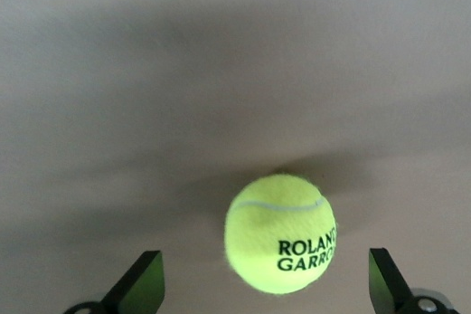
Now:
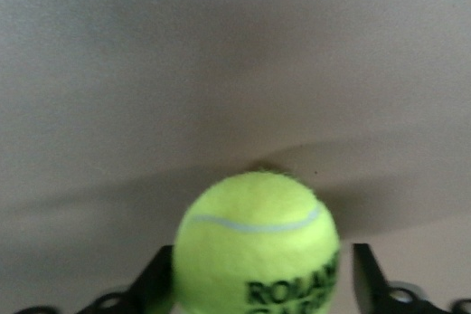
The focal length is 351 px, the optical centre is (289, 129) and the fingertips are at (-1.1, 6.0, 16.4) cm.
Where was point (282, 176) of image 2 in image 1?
[298, 177]
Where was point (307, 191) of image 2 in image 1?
[315, 188]
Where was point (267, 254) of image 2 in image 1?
[291, 224]
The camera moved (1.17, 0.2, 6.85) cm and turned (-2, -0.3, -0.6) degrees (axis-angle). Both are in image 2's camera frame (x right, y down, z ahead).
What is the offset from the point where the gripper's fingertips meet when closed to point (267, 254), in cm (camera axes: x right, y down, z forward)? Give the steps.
In image 1: (291, 224)
Lens distortion: small
Without the rotation = (291, 224) rotated by (2, 0.3, 0.6) degrees = (292, 211)
Parallax in y = 211 - 254 = -43 px
Pixels from centre = 211 - 129 = 82 px
Depth = (focal length * move down - pixels from centre * move ahead) / parallax = (351 * 0.2 - 82 * 6.85) / (-43) = (70.2 - 561.7) / (-43) = -491.5 / (-43) = 11.4 cm
Right of the camera = (x - centre x) * depth / focal length = (267 - 289) * 11.4 / 351 = -0.7 cm
Down from the camera = (y - centre y) * depth / focal length = (254 - 129) * 11.4 / 351 = 4.1 cm
From the fingertips = (right, down, depth) - fingertips = (-0.7, 4.1, 11.4) - (-1.1, 6.0, 16.4) = (0.4, -1.9, -5.0) cm
Between the fingers? no
